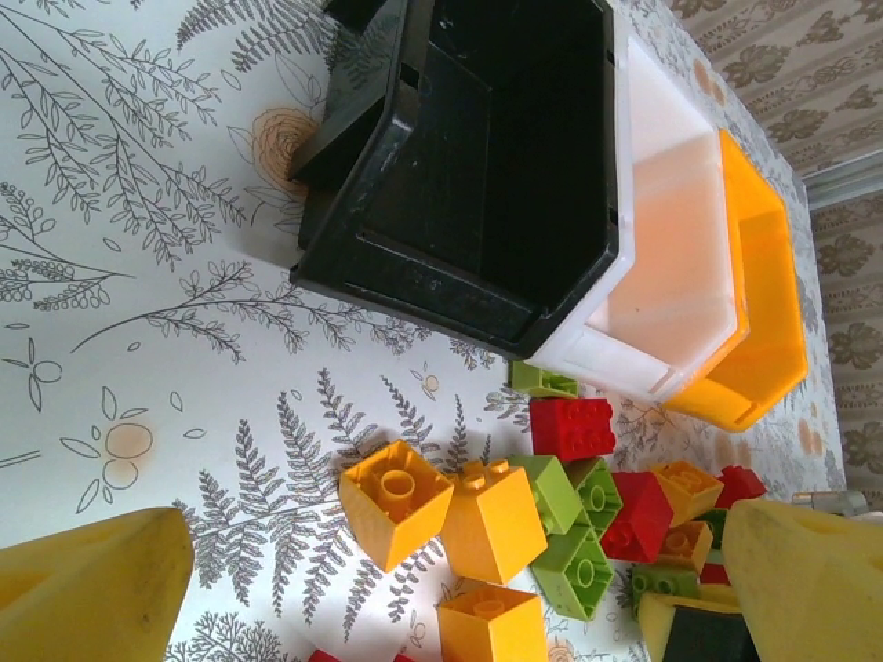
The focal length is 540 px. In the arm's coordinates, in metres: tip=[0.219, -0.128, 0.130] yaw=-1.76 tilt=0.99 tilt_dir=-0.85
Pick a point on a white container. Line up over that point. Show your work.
White container: at (654, 317)
Where the gripper would land: (215, 507)
Gap right in the image: about 0.244 m
Gap up in the image: about 0.104 m
Image right, in the arm's axes = (cos(yaw), sin(yaw)) = (cos(-1.76), sin(-1.76)) = (-0.188, -0.982)
Image up, in the arm's axes = (-sin(yaw), cos(yaw)) = (0.982, -0.188)
Move = gap right * image right + gap up * image up = 0.244 * (-0.188, -0.982) + 0.104 * (0.982, -0.188) = (0.056, -0.259) m
Target = tip + move = (0.219, -0.128) + (0.056, -0.259) = (0.275, -0.387) m
Length of the move = sqrt(0.056^2 + (-0.259)^2) = 0.265 m
Lined up to begin with (within 0.02 m)? 0.265 >= 0.02, so no
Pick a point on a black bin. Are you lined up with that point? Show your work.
Black bin: at (458, 166)
Where the gripper would land: (215, 507)
Gap right in the image: about 0.108 m
Gap up in the image: about 0.169 m
Image right, in the arm's axes = (cos(yaw), sin(yaw)) = (cos(-1.76), sin(-1.76)) = (-0.188, -0.982)
Image up, in the arm's axes = (-sin(yaw), cos(yaw)) = (0.982, -0.188)
Move = gap right * image right + gap up * image up = 0.108 * (-0.188, -0.982) + 0.169 * (0.982, -0.188) = (0.146, -0.138) m
Target = tip + move = (0.219, -0.128) + (0.146, -0.138) = (0.365, -0.266) m
Length of the move = sqrt(0.146^2 + (-0.138)^2) = 0.201 m
Lined up (within 0.02 m)? 0.201 >= 0.02, so no
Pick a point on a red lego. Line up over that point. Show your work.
Red lego: at (569, 428)
Where the gripper would land: (215, 507)
Gap right in the image: about 0.171 m
Gap up in the image: about 0.034 m
Image right, in the arm's axes = (cos(yaw), sin(yaw)) = (cos(-1.76), sin(-1.76)) = (-0.188, -0.982)
Image up, in the arm's axes = (-sin(yaw), cos(yaw)) = (0.982, -0.188)
Move = gap right * image right + gap up * image up = 0.171 * (-0.188, -0.982) + 0.034 * (0.982, -0.188) = (0.001, -0.174) m
Target = tip + move = (0.219, -0.128) + (0.001, -0.174) = (0.220, -0.302) m
Length of the move = sqrt(0.001^2 + (-0.174)^2) = 0.174 m
Lined up to begin with (within 0.02 m)? 0.174 >= 0.02, so no
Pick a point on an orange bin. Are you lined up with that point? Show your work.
Orange bin: at (765, 366)
Where the gripper would land: (215, 507)
Gap right in the image: about 0.365 m
Gap up in the image: about 0.084 m
Image right, in the arm's axes = (cos(yaw), sin(yaw)) = (cos(-1.76), sin(-1.76)) = (-0.188, -0.982)
Image up, in the arm's axes = (-sin(yaw), cos(yaw)) = (0.982, -0.188)
Move = gap right * image right + gap up * image up = 0.365 * (-0.188, -0.982) + 0.084 * (0.982, -0.188) = (0.014, -0.374) m
Target = tip + move = (0.219, -0.128) + (0.014, -0.374) = (0.233, -0.502) m
Length of the move = sqrt(0.014^2 + (-0.374)^2) = 0.374 m
Lined up (within 0.02 m)? 0.374 >= 0.02, so no
